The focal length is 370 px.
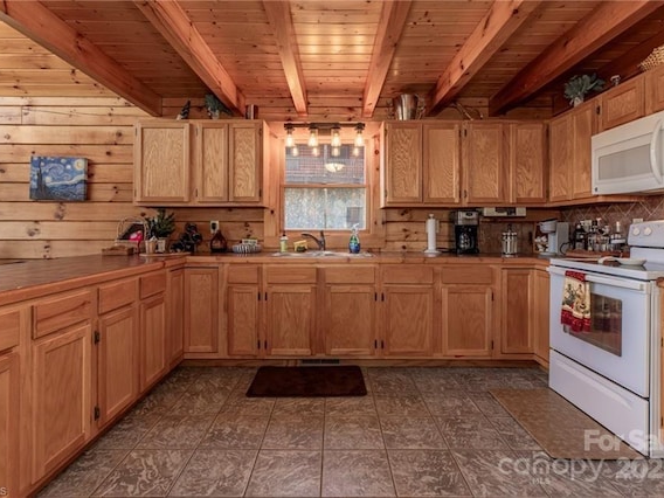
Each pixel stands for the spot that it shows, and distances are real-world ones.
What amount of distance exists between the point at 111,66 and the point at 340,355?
308 cm

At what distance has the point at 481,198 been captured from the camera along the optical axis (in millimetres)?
3394

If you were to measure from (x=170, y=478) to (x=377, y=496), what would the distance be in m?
0.96

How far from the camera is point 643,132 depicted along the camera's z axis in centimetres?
229

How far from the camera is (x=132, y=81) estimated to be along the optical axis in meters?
3.33

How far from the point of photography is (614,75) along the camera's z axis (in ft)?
10.2

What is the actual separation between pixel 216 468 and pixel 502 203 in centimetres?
305

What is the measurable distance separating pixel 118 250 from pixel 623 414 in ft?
12.1

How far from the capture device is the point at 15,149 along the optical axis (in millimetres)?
3637

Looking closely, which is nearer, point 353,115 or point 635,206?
point 635,206

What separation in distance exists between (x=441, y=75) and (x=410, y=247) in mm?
1617

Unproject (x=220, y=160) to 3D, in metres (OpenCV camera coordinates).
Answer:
(-1.02, -0.80, 3.36)

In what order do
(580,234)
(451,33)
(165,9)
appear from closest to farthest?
(165,9)
(451,33)
(580,234)

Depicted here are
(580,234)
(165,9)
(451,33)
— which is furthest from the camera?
(580,234)

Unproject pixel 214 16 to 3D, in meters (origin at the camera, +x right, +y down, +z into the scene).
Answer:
(-0.79, -1.55, 2.46)

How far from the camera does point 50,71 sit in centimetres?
336

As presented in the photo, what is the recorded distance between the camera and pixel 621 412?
204cm

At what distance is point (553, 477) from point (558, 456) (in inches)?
7.3

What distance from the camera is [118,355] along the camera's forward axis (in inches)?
83.6

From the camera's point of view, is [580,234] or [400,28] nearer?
[400,28]

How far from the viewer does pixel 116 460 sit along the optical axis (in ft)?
6.11

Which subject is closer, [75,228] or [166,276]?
[166,276]

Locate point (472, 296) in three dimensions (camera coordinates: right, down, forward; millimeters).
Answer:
(1190, 400, 3120)
